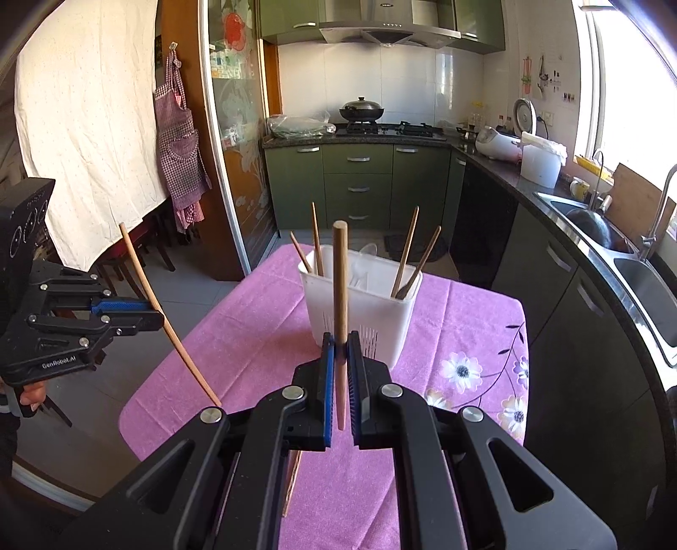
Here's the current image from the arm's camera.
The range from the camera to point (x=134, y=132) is 0.79 m.
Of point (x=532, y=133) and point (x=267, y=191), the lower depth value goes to point (x=532, y=133).
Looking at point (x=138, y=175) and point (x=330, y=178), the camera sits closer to point (x=138, y=175).
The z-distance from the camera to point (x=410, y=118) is 1.80 m.
